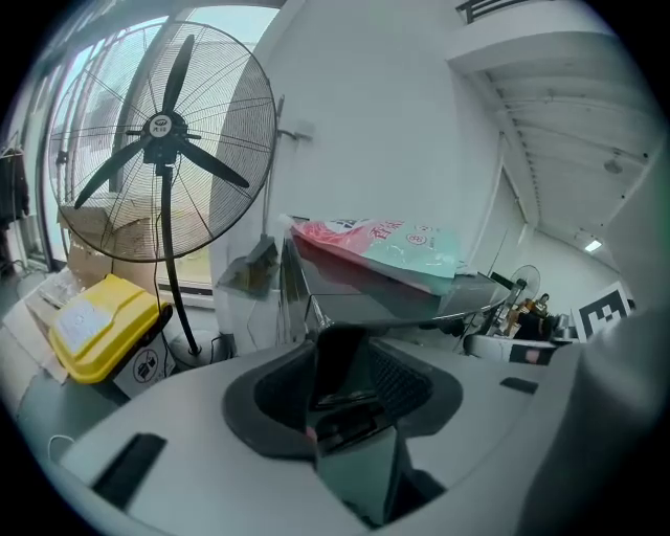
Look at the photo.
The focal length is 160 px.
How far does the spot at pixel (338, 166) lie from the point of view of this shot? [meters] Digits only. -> 0.708
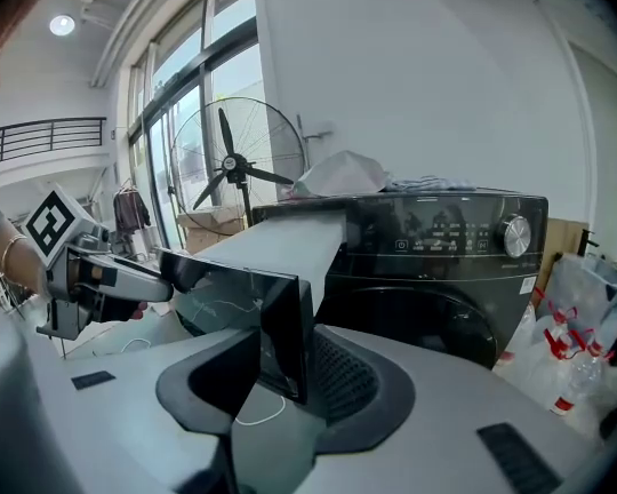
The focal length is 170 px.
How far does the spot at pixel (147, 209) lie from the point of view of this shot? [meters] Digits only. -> 2.208
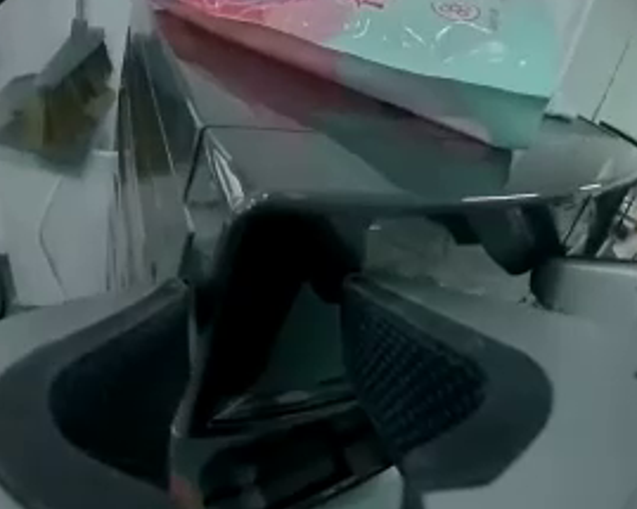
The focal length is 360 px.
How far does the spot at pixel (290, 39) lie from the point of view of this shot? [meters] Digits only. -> 0.147
